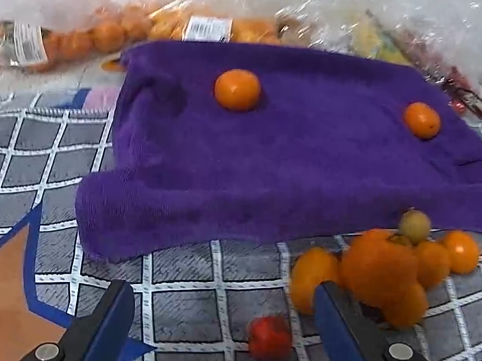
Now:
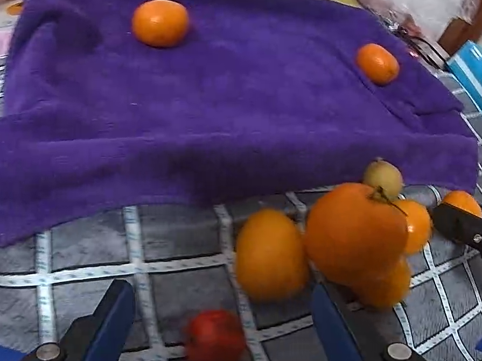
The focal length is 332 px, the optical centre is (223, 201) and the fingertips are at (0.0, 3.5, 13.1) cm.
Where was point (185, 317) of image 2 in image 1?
[249, 323]
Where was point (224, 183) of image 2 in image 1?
[286, 226]
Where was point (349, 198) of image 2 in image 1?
[373, 240]
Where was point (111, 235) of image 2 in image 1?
[199, 260]
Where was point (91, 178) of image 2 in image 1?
[187, 218]
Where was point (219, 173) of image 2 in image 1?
[284, 218]
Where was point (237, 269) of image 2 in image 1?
[291, 291]
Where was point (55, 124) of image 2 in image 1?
[160, 175]
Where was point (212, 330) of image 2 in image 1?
[269, 330]
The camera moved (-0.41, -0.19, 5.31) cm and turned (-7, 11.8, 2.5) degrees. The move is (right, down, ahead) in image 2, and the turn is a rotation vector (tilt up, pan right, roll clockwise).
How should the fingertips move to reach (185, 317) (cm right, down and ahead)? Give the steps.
Match in image 1: (249, 323)
Lens distortion: small
Without the rotation = (249, 323) rotated by (7, -11.8, -2.5) degrees = (185, 279)
Parallax in y = 279 - 317 = -38 px
Pixels from centre = 279 - 201 = 78 px
Depth = (focal length · move down - pixels from centre · move ahead) / parallax = (332 · (-0.19) - 78 · 5.31) / (-38) = (-63.08 - 414.18) / (-38) = -477.26 / (-38) = 12.6 cm
Right of the camera ≈ -1.5 cm
Down from the camera ≈ 4.6 cm
Offset = (right, down, depth) - fingertips = (-1.5, 4.6, 12.6) - (0.0, 3.5, 13.1) = (-1.5, 1.1, -0.5) cm
Between the fingers? yes
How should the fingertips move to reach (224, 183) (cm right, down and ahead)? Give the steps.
Match in image 1: (286, 226)
Lens distortion: small
Without the rotation = (286, 226) rotated by (7, -11.8, -2.5) degrees = (217, 184)
Parallax in x = 217 - 224 = -7 px, too small to triangulate
Depth ≈ 15.5 cm
Right of the camera = (x - centre x) · depth / focal length = (224 - 223) · 15.5 / 332 = 0.0 cm
Down from the camera = (y - centre y) · depth / focal length = (183 - 201) · 15.5 / 332 = -0.8 cm
Offset = (right, down, depth) - fingertips = (0.0, -0.8, 15.5) - (0.0, 3.5, 13.1) = (0.0, -4.3, 2.4) cm
Between the fingers? no
